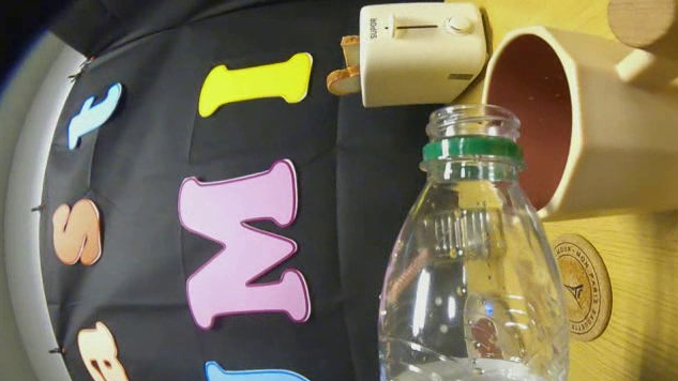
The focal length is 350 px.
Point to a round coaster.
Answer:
[585, 287]

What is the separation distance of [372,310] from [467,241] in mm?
604

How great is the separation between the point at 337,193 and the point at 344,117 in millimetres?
177

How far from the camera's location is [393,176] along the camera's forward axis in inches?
26.56

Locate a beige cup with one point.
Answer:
(639, 141)

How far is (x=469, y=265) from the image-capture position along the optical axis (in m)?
0.09

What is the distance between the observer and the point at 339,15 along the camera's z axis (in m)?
0.77

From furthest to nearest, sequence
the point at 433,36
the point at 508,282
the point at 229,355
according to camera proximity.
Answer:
1. the point at 229,355
2. the point at 433,36
3. the point at 508,282

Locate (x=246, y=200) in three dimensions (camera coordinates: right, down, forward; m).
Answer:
(-0.188, 0.015, 0.699)

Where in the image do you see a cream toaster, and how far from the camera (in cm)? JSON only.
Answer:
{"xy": [422, 52], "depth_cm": 38.1}

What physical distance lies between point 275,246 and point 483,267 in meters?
0.62

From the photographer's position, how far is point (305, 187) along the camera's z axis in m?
0.69

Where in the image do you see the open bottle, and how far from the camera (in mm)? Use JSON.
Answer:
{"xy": [475, 334], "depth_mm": 79}

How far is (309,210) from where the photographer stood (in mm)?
681

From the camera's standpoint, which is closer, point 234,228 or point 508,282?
point 508,282

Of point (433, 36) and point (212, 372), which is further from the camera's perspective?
point (212, 372)

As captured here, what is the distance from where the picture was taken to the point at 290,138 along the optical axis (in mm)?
713

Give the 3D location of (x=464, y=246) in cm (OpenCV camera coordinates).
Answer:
(3.3, 1.7, 8.8)

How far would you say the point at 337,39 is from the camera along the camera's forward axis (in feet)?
2.48

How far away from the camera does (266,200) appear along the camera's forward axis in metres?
0.69

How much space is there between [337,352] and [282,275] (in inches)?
8.09
